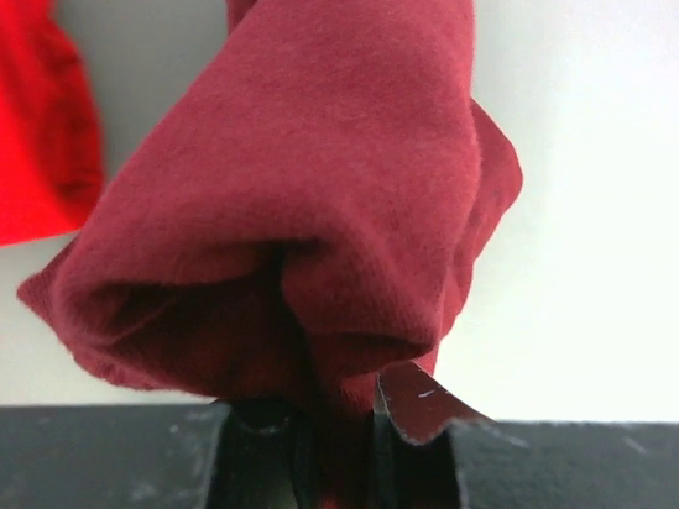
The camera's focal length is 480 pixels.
What depth does the camera see the bunched maroon shirt seen at (309, 187) at? Reply in plain English. Write "N/A" for anything that's not in the picture.
From where the picture was taken, the bunched maroon shirt seen at (309, 187) is about 8.1 centimeters away.
How far does the surface at (74, 74) lie from the point of view of this shot? Reply in plain English.
The surface at (74, 74) is at a depth of 22.3 centimeters.
Tell me how far it is between the surface at (186, 256) and the red shirt seen at (0, 101). Reply in plain English. Write "N/A" for anything that's not in the picture.
Going straight from the surface at (186, 256) to the red shirt seen at (0, 101) covers 16.4 centimeters.
please estimate depth for the surface at (338, 367)
Reply in plain English.
The scene depth at the surface at (338, 367) is 9.1 centimeters.
